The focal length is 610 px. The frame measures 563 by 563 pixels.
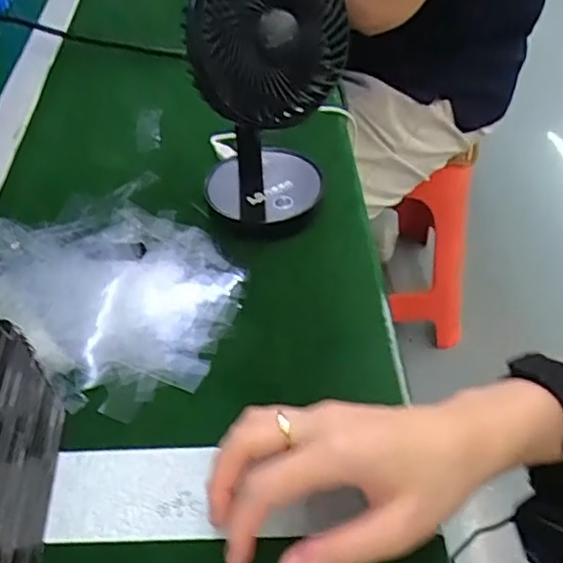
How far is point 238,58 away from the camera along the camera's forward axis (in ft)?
1.148

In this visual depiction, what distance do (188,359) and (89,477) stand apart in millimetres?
92

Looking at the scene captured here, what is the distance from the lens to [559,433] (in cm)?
30.4

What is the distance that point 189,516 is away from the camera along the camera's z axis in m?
0.312

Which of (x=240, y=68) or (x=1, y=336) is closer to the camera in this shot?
(x=1, y=336)

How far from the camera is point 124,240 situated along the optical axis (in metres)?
0.461

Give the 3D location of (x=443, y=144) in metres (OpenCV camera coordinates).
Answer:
(0.272, -0.230, 1.048)

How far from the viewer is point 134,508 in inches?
12.49

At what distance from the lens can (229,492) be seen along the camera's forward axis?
0.286 meters

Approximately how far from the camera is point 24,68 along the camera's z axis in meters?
0.659

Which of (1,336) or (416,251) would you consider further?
(416,251)

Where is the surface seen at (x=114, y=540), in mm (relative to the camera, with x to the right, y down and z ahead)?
(-86, 133, 306)

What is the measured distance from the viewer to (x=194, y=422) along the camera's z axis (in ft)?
1.153

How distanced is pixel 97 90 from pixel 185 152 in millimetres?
174

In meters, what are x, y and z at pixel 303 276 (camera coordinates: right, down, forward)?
(0.016, -0.003, 0.454)

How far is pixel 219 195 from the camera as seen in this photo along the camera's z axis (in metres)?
0.454

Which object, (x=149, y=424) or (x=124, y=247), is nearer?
(x=149, y=424)

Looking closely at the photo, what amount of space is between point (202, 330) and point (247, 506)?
0.507ft

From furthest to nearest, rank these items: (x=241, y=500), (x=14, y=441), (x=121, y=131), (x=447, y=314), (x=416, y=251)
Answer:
1. (x=416, y=251)
2. (x=447, y=314)
3. (x=121, y=131)
4. (x=14, y=441)
5. (x=241, y=500)

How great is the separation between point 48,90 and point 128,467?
473mm

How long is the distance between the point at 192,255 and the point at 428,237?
153.0 centimetres

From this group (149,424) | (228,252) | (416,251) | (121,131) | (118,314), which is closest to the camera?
(149,424)

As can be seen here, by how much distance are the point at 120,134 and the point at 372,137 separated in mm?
510
